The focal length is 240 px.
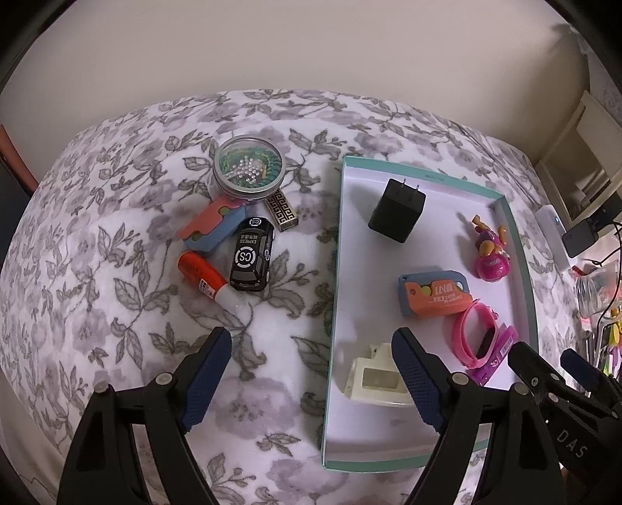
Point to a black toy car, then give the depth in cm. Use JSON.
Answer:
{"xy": [252, 254], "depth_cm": 19.5}

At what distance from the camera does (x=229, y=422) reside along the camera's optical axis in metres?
0.162

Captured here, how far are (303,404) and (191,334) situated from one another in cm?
11.5

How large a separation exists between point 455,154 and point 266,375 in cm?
40.0

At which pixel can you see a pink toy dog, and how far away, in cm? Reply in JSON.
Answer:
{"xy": [490, 252], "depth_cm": 19.3}

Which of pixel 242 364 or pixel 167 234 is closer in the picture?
pixel 242 364

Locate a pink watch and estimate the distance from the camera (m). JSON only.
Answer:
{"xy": [476, 336], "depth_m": 0.191}

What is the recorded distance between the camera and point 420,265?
8.68 inches

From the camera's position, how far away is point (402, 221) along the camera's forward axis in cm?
20.6

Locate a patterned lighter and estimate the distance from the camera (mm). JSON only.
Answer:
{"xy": [282, 211], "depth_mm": 227}

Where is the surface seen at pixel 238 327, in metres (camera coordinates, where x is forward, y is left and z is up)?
(0.196, 0.062, -0.052)

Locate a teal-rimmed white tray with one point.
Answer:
(338,248)

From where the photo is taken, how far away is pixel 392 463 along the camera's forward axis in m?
0.131

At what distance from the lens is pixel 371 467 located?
0.127 m

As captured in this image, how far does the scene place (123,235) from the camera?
230 mm

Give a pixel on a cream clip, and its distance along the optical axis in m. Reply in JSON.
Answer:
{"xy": [375, 378], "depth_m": 0.156}

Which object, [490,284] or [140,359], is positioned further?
[490,284]

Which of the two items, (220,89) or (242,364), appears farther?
(220,89)

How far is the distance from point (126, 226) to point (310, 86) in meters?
0.390

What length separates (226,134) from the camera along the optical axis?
28.7 centimetres

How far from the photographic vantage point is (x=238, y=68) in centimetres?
32.8

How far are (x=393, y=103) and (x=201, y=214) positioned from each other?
1.281 ft

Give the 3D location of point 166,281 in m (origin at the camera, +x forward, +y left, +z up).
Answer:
(0.210, 0.145, -0.014)
